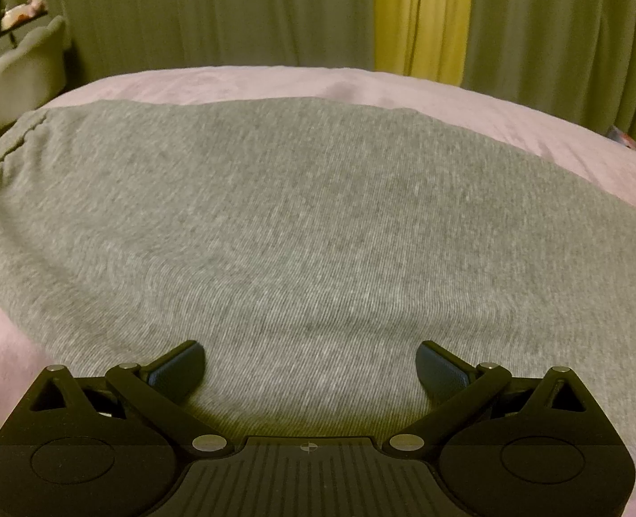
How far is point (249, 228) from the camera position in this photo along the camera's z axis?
0.515 feet

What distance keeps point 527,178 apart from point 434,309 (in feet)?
0.415

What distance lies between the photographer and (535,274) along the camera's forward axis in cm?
14.9

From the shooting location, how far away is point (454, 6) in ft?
2.585

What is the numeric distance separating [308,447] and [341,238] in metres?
0.106

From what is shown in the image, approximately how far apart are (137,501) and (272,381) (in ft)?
0.242

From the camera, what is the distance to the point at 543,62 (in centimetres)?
83.3

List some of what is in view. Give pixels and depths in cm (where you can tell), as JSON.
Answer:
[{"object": "gray pants", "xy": [307, 220], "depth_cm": 16.1}, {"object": "gathered waistband", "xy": [2, 157]}, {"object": "yellow strip", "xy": [423, 18], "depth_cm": 81.8}, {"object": "pale chair", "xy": [25, 81]}]

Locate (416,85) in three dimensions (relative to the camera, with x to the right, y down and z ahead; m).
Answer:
(0.119, -0.210, 0.354)

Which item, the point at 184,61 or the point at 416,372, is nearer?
the point at 416,372

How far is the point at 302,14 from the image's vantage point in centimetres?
88.1

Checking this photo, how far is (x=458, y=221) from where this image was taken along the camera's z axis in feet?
0.540

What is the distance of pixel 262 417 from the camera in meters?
0.104

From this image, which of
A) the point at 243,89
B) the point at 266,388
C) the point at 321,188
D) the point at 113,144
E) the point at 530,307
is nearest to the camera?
the point at 266,388

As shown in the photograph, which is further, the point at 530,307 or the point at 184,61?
the point at 184,61

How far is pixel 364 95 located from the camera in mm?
293

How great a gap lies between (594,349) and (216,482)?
0.570 feet

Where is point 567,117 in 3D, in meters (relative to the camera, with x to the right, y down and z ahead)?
(0.967, -0.556, 0.941)
